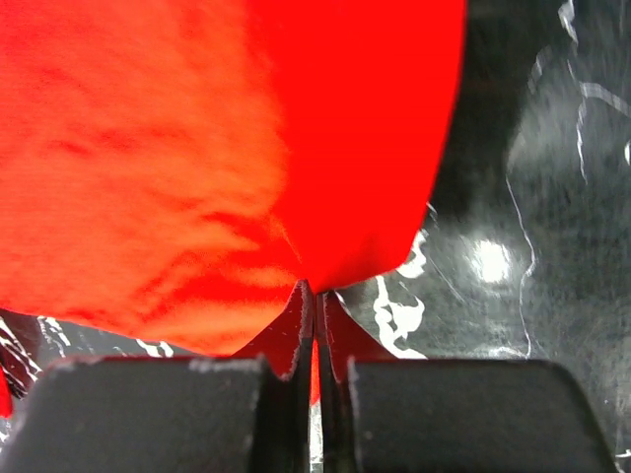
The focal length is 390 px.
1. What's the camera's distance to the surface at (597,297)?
6.0 in
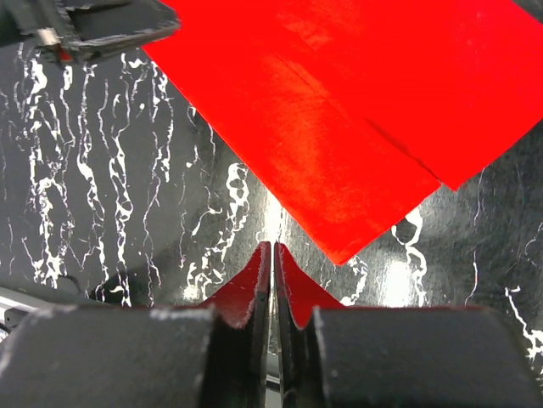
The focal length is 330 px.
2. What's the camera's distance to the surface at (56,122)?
17.0 in
